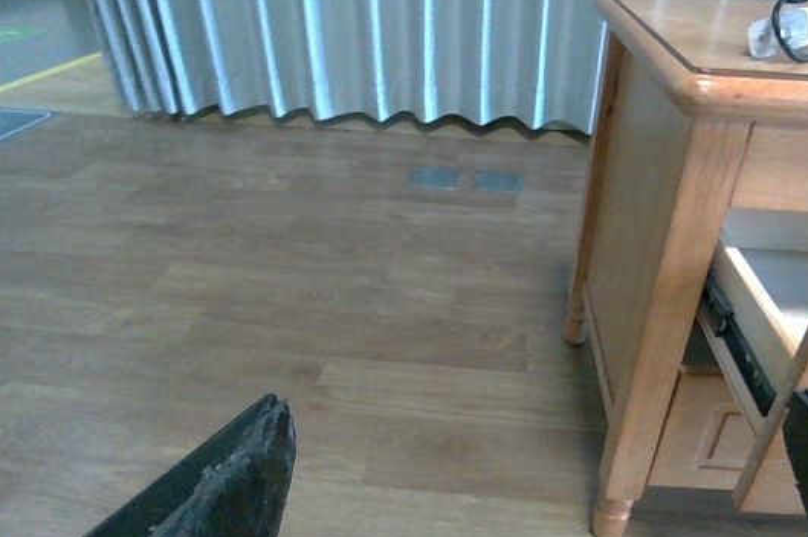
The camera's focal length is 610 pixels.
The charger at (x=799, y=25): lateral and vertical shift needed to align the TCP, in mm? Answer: Right: 199 mm, up: 25 mm.
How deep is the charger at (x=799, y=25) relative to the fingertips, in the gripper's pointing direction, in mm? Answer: Approx. 343 mm.
